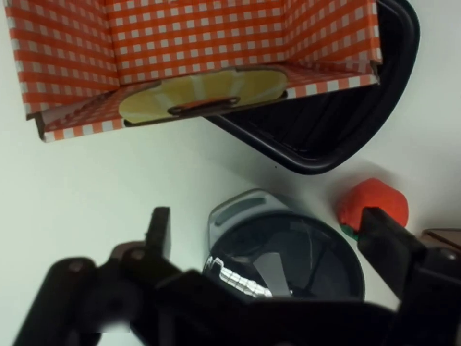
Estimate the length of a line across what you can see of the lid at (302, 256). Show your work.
Real size ≈ 10.0 cm
Endpoints: (210, 256), (356, 256)
Size in pixels = 356 − 210 = 146 px
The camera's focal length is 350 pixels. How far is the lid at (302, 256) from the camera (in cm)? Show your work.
Distance = focal length × real size ÷ size in pixels = 350 × 10.0 ÷ 146 = 24.0 cm
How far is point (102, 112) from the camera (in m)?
0.201
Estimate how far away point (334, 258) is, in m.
0.240
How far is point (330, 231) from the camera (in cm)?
24.0
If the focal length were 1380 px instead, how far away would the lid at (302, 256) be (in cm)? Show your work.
Distance = focal length × real size ÷ size in pixels = 1380 × 10.0 ÷ 146 = 94.5 cm
